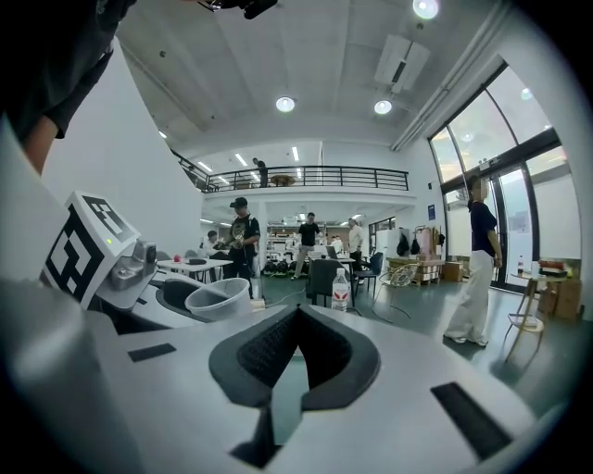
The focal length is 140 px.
> Let me know the depth of the dark chair located at (323,277).
A) 1.43 meters
B) 0.79 meters
A) 1.43 meters
> How far apart are the spot at (411,152) and the dark chair located at (323,277) in real space, point to point?
A) 5.46 meters
B) 9.70 meters
A) 5.46 meters
> Looking at this photo, is the spot at (382,163) farther from the camera than the spot at (198,252)?
A) Yes
B) No
A) Yes
> What depth would a depth sensor at the camera report for the spot at (369,245)?
A) 6.10 meters
B) 10.46 meters
A) 6.10 meters
